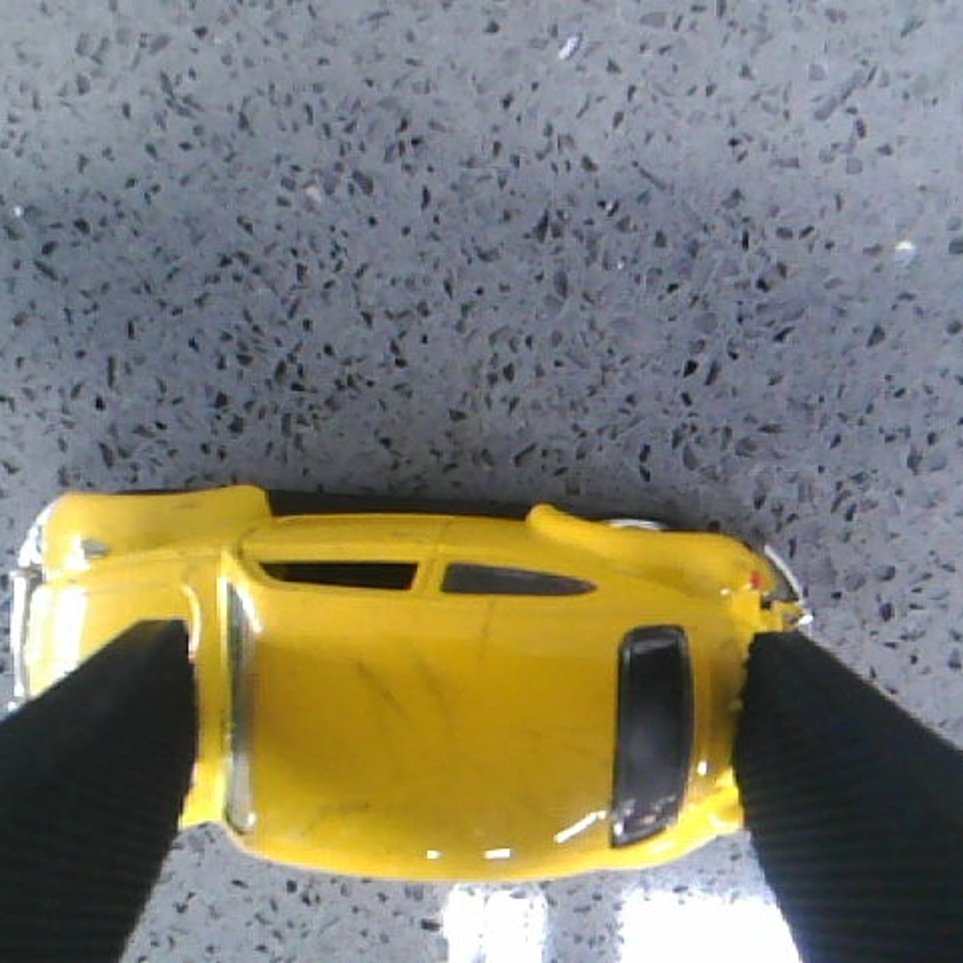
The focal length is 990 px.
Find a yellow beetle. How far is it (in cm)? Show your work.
Location: (444, 697)
Opposite edges: (391, 875), (415, 514)
Apparent span = √((415 - 391)² + (875 - 514)²) = 362 px
Actual span ≈ 4.3 cm
Distance = focal length · actual span / apparent span = 990 · 4.3 / 362 = 11.8 cm
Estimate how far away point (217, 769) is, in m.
0.116
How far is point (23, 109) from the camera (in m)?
0.150
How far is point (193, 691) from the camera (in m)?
0.115
